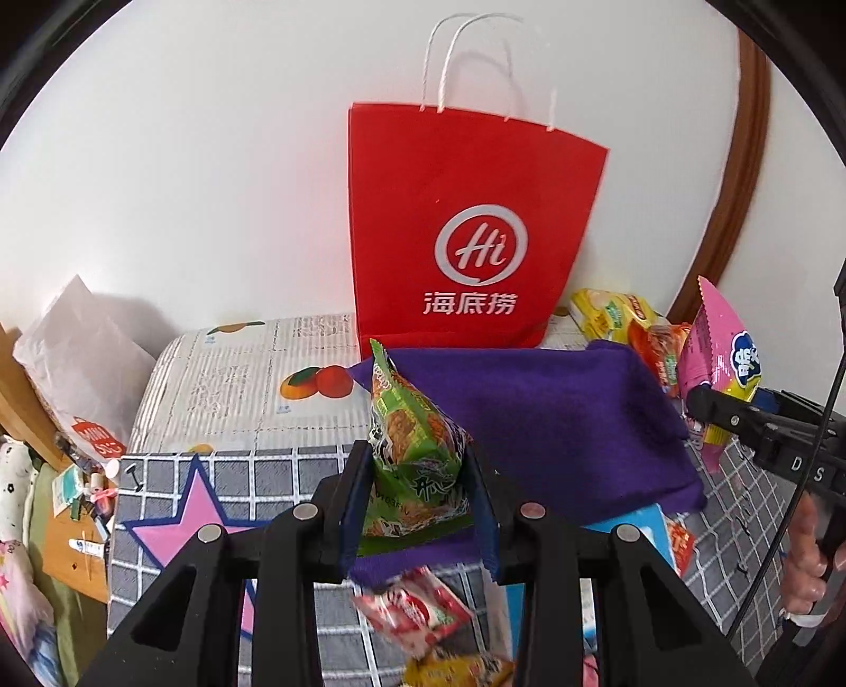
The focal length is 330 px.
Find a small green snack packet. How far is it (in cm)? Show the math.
Pixel: (418, 504)
Edges: (372, 447), (463, 452)
Size in the image = √((463 - 372)² + (452 - 447)²) = 91 px
True size ≈ 3.0 cm
Distance = focal length · true size / size in the image = 330 · 3.0 / 91 = 10.9 cm
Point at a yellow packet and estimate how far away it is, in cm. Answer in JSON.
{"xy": [600, 313], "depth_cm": 41.4}
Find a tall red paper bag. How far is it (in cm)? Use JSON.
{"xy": [471, 208], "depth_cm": 23.9}
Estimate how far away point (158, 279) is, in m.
0.325
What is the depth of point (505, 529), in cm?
6.7
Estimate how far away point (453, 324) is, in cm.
34.0
